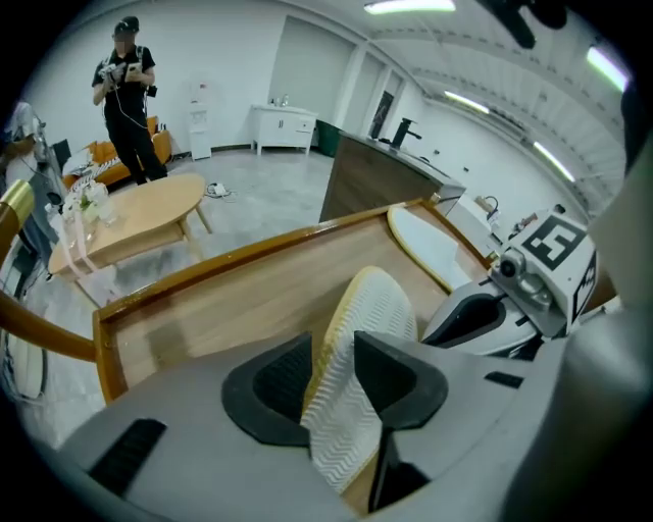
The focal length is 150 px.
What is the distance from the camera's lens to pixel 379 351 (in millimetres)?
74

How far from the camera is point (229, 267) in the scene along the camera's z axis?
132mm

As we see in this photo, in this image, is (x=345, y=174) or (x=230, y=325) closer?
(x=230, y=325)

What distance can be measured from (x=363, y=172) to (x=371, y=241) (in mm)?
467

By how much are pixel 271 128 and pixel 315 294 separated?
9.247 feet

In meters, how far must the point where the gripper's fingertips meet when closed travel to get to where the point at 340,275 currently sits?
0.074

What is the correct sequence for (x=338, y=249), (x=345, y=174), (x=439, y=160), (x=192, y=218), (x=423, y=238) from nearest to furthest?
(x=338, y=249)
(x=423, y=238)
(x=345, y=174)
(x=192, y=218)
(x=439, y=160)

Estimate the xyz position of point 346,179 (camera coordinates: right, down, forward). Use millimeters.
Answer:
(70, -357, 646)

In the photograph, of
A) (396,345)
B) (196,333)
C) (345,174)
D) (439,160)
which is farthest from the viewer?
(439,160)

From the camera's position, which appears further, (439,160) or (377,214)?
(439,160)

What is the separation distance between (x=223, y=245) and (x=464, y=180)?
580.8 centimetres

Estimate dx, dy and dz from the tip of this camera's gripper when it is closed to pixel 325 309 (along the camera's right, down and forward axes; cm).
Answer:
(-1.3, -0.4, 3.8)

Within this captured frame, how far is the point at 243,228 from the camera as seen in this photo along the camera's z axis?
104.8 centimetres

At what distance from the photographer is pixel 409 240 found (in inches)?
9.69

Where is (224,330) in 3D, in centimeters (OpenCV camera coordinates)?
(-8.7, 5.9, 10.5)

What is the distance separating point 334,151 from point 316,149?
51.9 centimetres

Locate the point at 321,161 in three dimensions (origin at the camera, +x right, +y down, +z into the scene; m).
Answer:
(-0.159, -1.755, 2.495)

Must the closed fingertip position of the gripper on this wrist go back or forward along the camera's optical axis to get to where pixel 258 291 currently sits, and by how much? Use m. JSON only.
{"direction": "forward", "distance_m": 0.025}

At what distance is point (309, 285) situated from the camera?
15.5 centimetres

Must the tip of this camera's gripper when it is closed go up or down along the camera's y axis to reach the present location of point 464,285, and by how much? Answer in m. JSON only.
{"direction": "up", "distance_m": 0.021}

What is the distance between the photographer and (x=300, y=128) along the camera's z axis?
6.939ft

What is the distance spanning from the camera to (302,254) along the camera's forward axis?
0.174 metres

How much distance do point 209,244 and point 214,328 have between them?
42.36 inches

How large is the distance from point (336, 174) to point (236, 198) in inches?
42.61

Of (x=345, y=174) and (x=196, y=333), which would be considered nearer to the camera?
(x=196, y=333)

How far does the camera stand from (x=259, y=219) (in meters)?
1.154

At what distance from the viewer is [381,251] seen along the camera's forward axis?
0.226 metres
